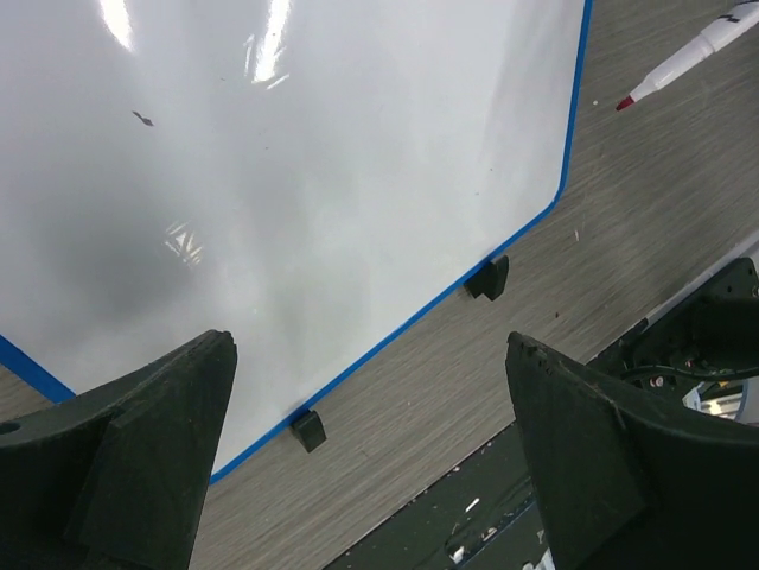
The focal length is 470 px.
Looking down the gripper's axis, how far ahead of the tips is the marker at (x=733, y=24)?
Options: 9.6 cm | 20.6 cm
9.6 cm
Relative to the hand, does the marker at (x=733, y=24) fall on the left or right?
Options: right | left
right
